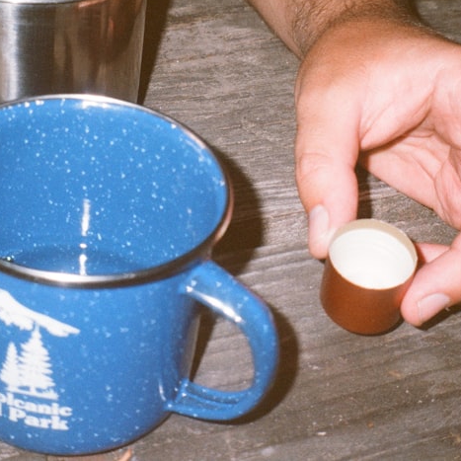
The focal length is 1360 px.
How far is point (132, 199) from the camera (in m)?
0.46
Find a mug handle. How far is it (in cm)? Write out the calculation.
Location: (254, 330)
Opposite edges: (228, 420), (232, 276)
Size in pixels = √((232 - 228)² + (420 - 276)²) = 144 px
Real size ≈ 4.0 cm
Depth = focal length × real size / size in pixels = 1360 × 4.0 / 144 = 37.8 cm
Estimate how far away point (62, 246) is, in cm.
47.5
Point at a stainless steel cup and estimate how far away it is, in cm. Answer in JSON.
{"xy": [23, 24], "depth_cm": 46.1}
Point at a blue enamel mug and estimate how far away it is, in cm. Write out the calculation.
Location: (84, 274)
Opposite edges: (33, 99), (131, 441)
Size in pixels = √((131 - 33)² + (441 - 99)²) = 356 px
Real size ≈ 10.5 cm
Depth = focal length × real size / size in pixels = 1360 × 10.5 / 356 = 40.1 cm
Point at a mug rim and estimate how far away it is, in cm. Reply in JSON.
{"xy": [72, 276], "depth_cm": 36.3}
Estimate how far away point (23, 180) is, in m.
0.45
